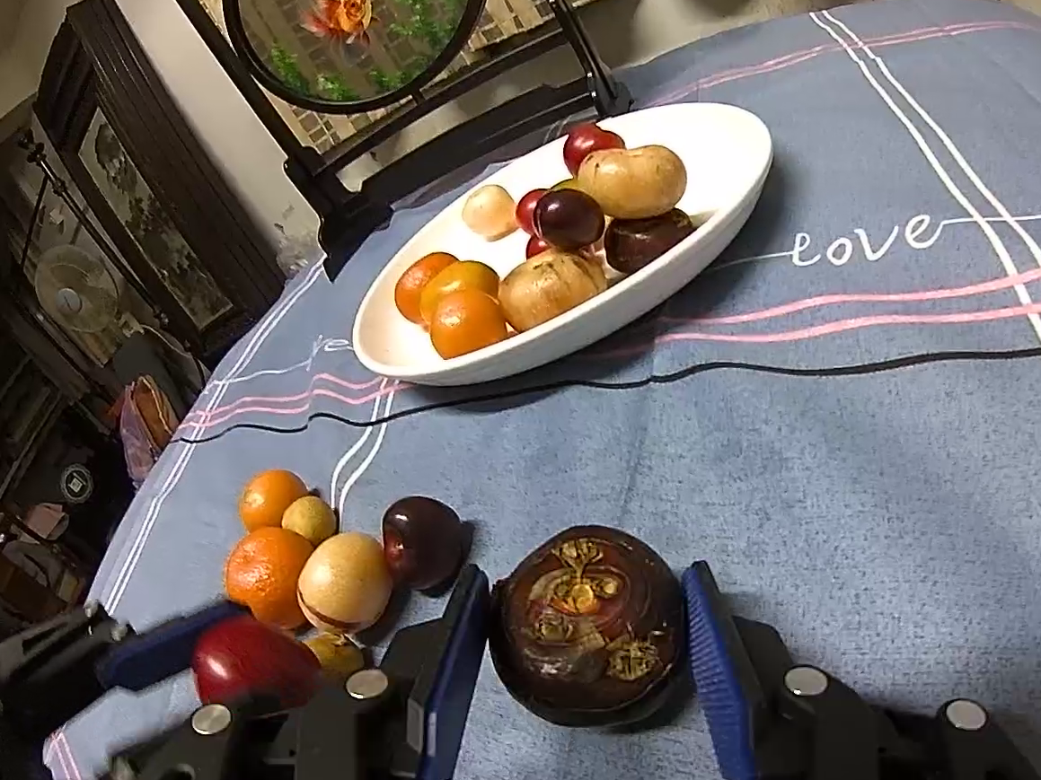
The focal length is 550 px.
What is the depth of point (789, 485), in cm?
14.5
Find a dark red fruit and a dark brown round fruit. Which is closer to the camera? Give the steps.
Dark red fruit: at (584, 137), depth ~ 32.1 cm
Dark brown round fruit: at (588, 635), depth ~ 10.5 cm
Compare the depths: 10.5 < 32.1
Closer to the camera: dark brown round fruit
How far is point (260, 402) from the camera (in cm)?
39.9
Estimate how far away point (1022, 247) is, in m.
0.15
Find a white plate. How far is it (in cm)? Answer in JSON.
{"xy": [723, 145], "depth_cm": 26.9}
